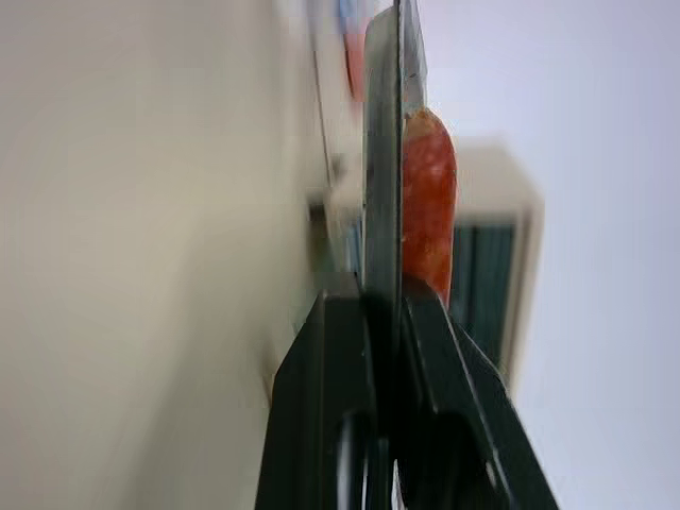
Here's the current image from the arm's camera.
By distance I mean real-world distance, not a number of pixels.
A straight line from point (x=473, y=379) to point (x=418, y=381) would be 1.0 cm long.
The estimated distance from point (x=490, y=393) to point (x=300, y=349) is 3.0 cm.
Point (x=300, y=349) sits 6.9 cm from the camera.
